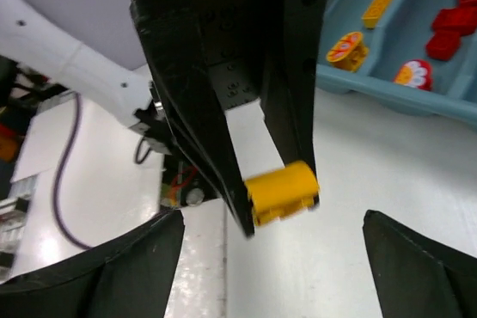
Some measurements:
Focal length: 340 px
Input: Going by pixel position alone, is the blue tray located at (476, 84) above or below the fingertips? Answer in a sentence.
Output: The blue tray located at (476, 84) appears above the fingertips in the picture.
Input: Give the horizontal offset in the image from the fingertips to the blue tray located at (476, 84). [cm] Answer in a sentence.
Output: Centering the tool tip on the blue tray calls for a sideways translation of 24 centimetres right.
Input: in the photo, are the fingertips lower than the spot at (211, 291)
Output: No.
